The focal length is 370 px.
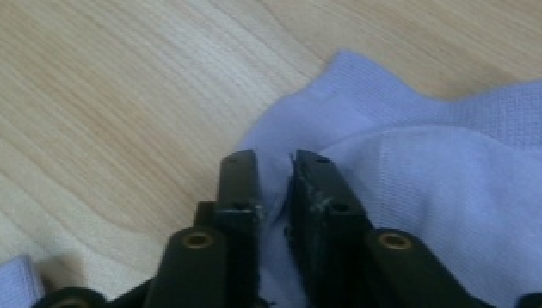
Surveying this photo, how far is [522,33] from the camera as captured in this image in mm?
133

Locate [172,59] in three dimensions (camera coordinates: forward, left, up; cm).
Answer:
(12.8, 3.4, 3.3)

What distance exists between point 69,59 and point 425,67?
123mm

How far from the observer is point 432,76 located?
0.128 metres

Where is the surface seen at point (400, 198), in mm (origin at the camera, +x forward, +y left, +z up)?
(96, -32, -11)

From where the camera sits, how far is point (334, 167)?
0.093 m

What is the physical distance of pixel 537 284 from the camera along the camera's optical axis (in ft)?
0.302

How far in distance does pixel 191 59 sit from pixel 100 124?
38 millimetres

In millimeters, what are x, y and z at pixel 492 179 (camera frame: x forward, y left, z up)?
(96, -54, -6)

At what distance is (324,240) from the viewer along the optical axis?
7.5 centimetres

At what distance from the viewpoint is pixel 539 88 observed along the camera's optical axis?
0.098 metres

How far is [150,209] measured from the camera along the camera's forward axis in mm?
114

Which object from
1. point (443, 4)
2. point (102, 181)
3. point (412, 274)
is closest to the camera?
point (412, 274)

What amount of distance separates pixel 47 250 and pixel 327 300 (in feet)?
0.288

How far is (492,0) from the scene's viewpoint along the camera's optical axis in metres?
0.137

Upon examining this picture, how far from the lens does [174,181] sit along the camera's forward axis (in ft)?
0.382

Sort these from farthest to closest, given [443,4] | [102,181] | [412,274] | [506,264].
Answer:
[443,4] > [102,181] > [506,264] > [412,274]

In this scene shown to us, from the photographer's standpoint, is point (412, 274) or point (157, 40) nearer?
point (412, 274)

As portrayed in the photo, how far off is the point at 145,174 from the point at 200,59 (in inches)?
1.73

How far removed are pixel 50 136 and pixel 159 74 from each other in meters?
0.042

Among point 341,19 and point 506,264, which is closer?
point 506,264

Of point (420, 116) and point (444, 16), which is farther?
point (444, 16)

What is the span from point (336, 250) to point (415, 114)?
0.162ft
